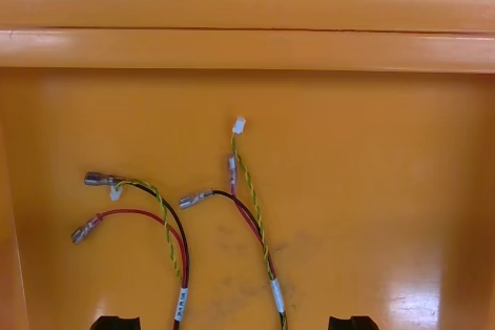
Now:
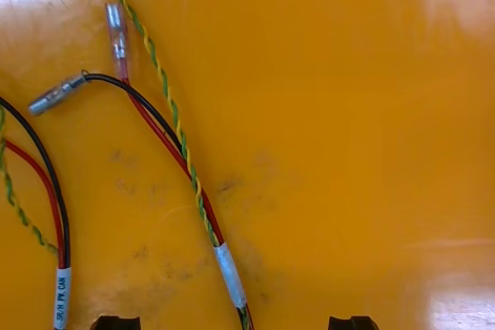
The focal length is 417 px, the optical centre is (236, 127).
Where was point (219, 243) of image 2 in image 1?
[273, 278]
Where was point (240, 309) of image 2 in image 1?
[281, 313]
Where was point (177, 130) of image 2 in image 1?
[258, 221]
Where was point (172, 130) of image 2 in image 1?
[256, 221]
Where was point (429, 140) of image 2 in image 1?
[388, 231]
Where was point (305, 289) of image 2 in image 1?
[316, 303]
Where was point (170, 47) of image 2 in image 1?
[259, 178]
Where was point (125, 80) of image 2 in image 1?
[233, 195]
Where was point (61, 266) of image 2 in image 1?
[183, 287]
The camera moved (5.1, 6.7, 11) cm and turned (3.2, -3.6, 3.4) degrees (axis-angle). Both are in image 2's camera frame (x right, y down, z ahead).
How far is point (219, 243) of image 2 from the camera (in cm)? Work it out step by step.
Same point in image 1: (273, 278)
Lens distortion: small
With the camera's turn undone = (273, 278) rotated by (-3.2, 3.6, -3.4) degrees = (311, 303)
Parallax in x = 311 - 219 = 92 px
Pixels from centre = 311 - 236 = 75 px
Depth = (focal length · move right - pixels from centre · move ahead) / parallax = (417 · 5.1 - 75 · 11) / 92 = (2126.7 - 825) / 92 = 1301.7 / 92 = 14.1 cm
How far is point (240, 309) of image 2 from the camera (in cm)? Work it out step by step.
Same point in image 1: (281, 313)
Lens distortion: small
With the camera's turn undone = (281, 313) rotated by (-3.2, 3.6, -3.4) degrees = (321, 340)
Parallax in x = 321 - 240 = 81 px
Pixels from centre = 321 - 236 = 85 px
Depth = (focal length · move right - pixels from centre · move ahead) / parallax = (417 · 5.1 - 85 · 11) / 81 = (2126.7 - 935) / 81 = 1191.7 / 81 = 14.7 cm
